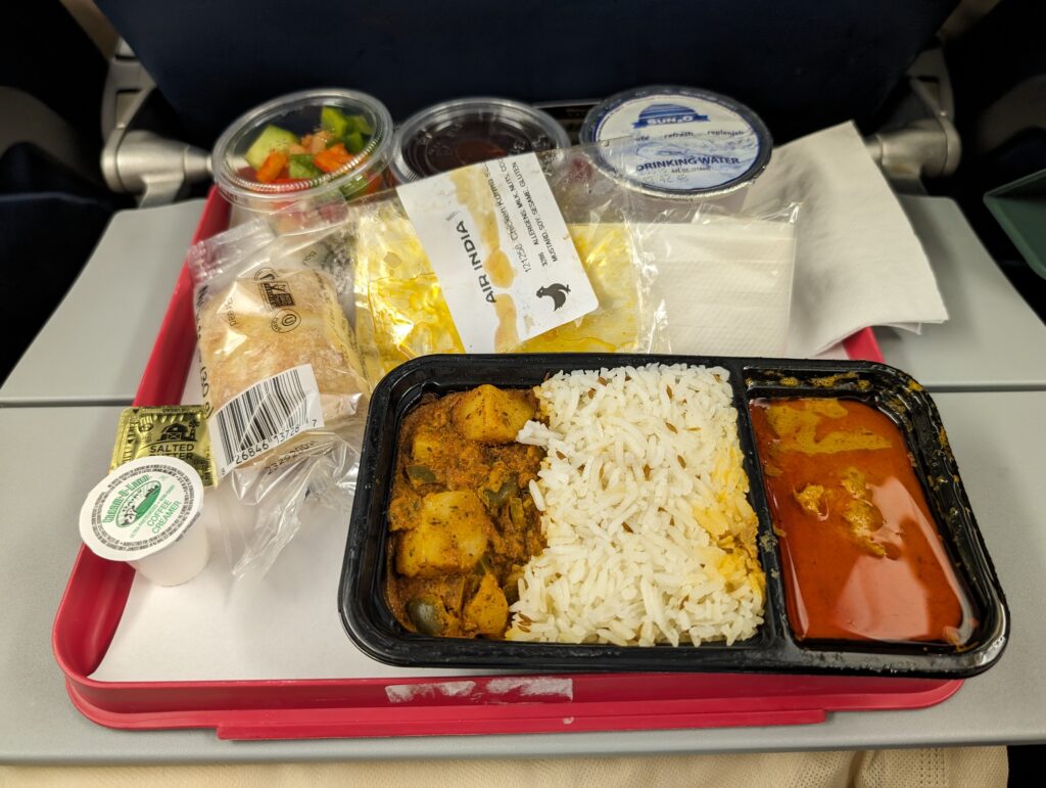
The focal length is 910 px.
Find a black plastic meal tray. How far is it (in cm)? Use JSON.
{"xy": [683, 657], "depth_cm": 26.6}
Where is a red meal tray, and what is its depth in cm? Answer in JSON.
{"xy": [424, 693], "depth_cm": 29.4}
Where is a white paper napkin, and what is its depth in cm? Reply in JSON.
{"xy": [846, 244], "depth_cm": 39.2}
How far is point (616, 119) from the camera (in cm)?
41.1
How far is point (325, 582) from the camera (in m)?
0.325
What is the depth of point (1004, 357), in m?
0.388
